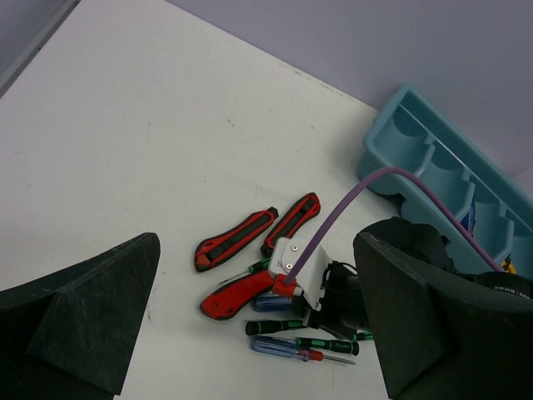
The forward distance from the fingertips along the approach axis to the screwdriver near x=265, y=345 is 1.6 in.
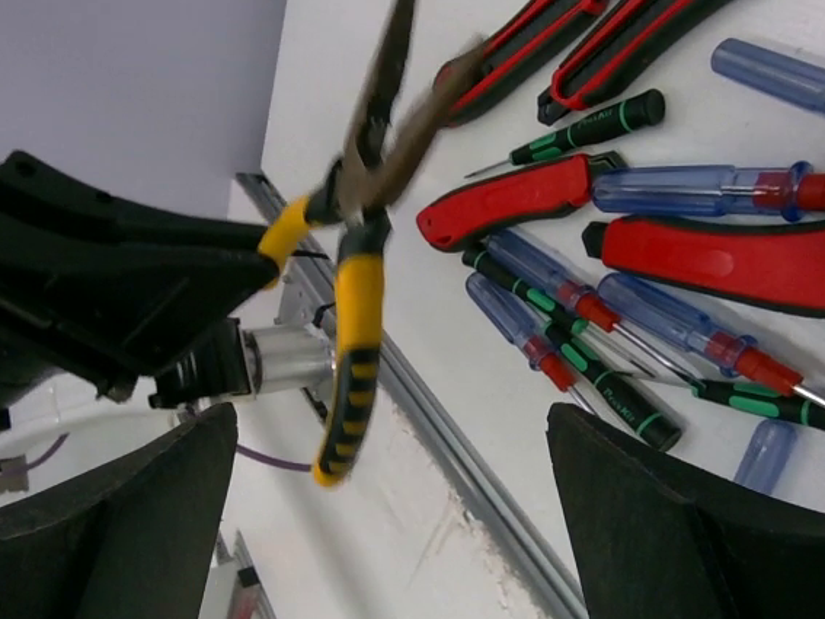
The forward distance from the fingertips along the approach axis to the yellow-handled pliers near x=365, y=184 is 2.0 in.
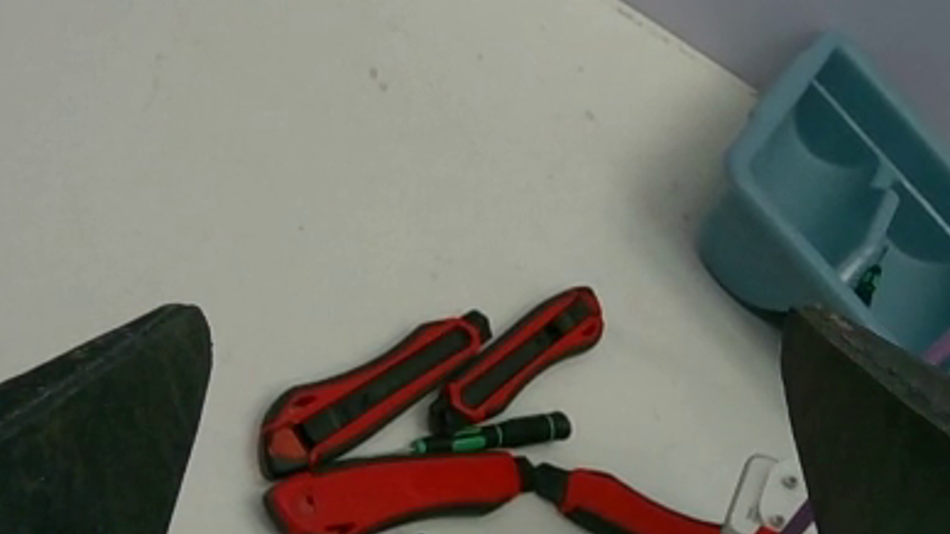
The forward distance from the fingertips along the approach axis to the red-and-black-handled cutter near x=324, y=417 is 5.3 in.
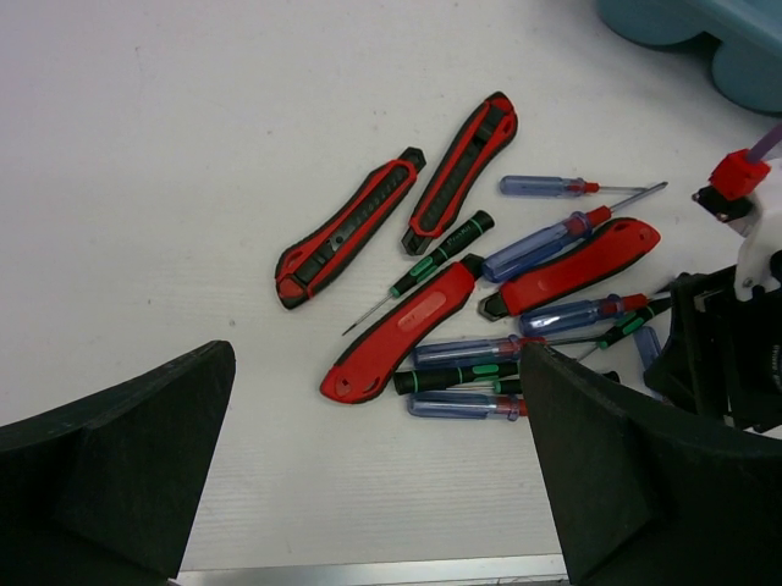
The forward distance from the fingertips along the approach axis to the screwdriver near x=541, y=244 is 7.4 in.
